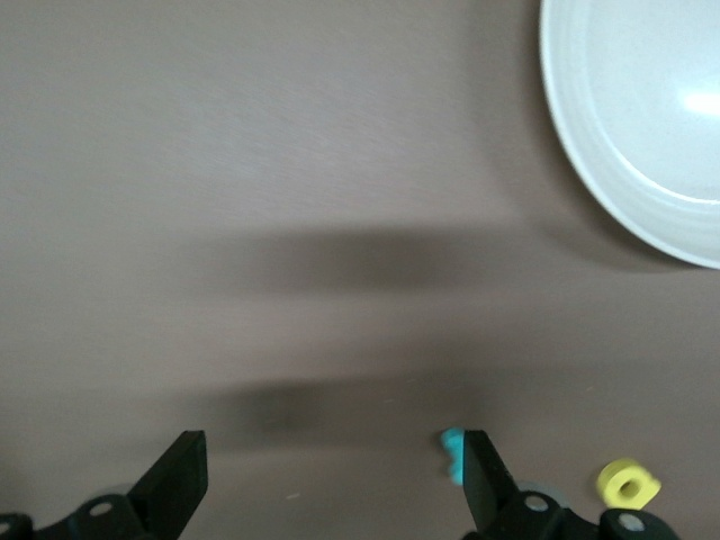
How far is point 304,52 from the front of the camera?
186 mm

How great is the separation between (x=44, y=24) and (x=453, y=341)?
0.225m

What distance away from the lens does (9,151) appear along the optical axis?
0.188 meters

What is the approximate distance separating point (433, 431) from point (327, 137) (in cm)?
15.1

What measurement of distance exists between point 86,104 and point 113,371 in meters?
0.122

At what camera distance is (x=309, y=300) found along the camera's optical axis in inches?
8.06

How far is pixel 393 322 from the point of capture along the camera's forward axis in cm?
20.8

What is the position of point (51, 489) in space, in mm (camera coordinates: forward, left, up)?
(216, 156, -107)

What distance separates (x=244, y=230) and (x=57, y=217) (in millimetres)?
83

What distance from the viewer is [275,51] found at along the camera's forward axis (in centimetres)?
18.5

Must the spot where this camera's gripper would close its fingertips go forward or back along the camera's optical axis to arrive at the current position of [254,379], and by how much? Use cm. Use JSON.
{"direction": "forward", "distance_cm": 4.6}

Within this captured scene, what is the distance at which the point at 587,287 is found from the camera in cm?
20.9

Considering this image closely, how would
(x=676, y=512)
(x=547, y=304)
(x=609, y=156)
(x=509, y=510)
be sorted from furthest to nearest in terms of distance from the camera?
(x=676, y=512), (x=547, y=304), (x=609, y=156), (x=509, y=510)

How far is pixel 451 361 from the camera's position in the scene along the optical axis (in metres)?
0.213

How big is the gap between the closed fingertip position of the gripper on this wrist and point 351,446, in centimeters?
5.9

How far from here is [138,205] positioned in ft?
0.637

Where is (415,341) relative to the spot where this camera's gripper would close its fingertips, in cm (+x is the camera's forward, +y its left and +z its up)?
(4.6, -3.5, 3.0)

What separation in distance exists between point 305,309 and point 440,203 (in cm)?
8.0

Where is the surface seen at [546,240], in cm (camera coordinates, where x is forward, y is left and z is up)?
(20.4, -8.6, 1.6)

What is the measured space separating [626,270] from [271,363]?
176 mm

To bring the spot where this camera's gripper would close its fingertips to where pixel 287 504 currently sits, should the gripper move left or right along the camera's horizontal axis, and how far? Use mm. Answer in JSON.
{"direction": "left", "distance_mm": 29}

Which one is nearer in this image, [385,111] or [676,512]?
[385,111]

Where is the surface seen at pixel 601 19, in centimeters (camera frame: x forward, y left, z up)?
(18.2, -10.0, 10.7)

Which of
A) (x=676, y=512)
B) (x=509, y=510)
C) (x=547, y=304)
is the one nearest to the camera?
(x=509, y=510)

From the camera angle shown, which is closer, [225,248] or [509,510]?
[509,510]

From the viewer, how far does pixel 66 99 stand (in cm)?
18.5
